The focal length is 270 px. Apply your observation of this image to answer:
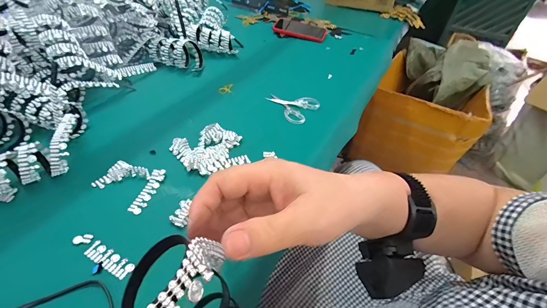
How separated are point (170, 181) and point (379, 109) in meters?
1.07

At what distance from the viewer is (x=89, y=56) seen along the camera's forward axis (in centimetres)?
56.1

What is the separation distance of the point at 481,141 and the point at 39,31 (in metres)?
1.85

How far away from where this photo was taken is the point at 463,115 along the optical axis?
1.06 metres

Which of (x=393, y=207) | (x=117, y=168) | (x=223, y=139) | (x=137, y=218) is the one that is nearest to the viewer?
(x=393, y=207)

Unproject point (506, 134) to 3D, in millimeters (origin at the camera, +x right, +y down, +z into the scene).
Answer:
(1107, -90, 1293)

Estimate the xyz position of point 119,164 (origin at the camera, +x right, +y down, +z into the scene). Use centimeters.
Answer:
(-23.7, 1.6, 42.1)

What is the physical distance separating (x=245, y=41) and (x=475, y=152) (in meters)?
1.51

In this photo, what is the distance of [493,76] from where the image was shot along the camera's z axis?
4.314ft

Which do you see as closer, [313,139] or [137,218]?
[137,218]

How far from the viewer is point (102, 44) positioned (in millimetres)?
564

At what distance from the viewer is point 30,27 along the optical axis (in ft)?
1.61

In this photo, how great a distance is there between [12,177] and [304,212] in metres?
0.43

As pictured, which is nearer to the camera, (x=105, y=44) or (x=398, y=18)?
(x=105, y=44)

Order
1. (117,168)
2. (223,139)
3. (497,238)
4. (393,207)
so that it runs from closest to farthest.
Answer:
(393,207) < (497,238) < (117,168) < (223,139)

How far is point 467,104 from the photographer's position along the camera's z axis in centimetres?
140.2

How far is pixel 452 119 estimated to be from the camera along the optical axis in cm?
110.7

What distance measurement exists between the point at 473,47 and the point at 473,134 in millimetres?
447

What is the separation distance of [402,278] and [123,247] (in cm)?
31.4

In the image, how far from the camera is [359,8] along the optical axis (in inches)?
43.89

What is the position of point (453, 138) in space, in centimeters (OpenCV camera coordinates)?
(77.8, -6.5, 118.1)

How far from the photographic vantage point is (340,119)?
668 millimetres

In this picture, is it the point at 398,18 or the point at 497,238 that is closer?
the point at 497,238
